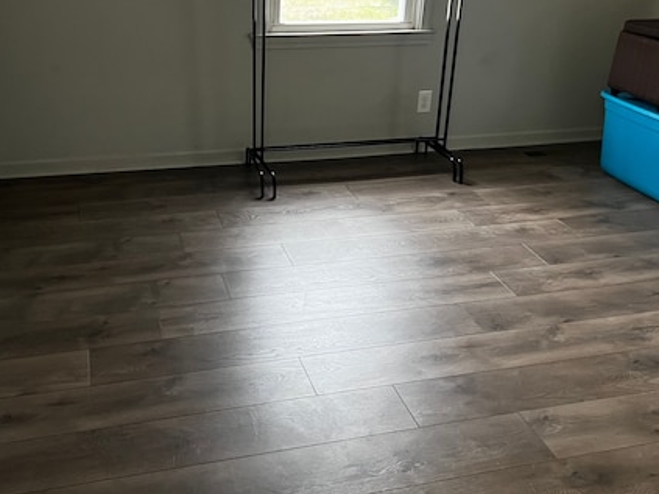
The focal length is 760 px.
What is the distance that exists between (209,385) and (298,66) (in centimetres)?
209

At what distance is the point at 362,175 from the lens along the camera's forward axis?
385cm

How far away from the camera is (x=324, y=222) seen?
3293mm

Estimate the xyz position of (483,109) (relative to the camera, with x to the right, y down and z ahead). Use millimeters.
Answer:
(850, -761, 4223)

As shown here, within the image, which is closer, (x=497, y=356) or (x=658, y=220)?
(x=497, y=356)

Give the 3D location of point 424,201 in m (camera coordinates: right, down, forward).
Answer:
(0.44, -0.21, 3.56)

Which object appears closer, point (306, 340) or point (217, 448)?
point (217, 448)

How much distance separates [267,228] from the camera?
3198 millimetres

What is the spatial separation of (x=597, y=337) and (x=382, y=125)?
1.90 metres

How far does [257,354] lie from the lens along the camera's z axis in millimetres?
2342

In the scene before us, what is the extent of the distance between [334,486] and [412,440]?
0.91 feet

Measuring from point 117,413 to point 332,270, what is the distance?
1085 millimetres

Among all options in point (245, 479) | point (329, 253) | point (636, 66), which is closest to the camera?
point (245, 479)

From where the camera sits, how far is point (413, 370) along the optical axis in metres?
2.32

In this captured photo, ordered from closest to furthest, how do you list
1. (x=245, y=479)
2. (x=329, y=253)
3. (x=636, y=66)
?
(x=245, y=479) < (x=329, y=253) < (x=636, y=66)

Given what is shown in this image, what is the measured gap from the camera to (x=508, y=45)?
4.09 m

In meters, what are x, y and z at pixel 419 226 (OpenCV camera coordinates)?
(0.39, -0.09, 3.29)

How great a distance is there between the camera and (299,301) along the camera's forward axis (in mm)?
2656

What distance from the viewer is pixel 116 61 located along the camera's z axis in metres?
3.51

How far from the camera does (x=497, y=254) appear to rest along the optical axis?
307 centimetres

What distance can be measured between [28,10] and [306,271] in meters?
1.79

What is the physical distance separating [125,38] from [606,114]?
2.41 m

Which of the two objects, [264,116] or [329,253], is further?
[264,116]
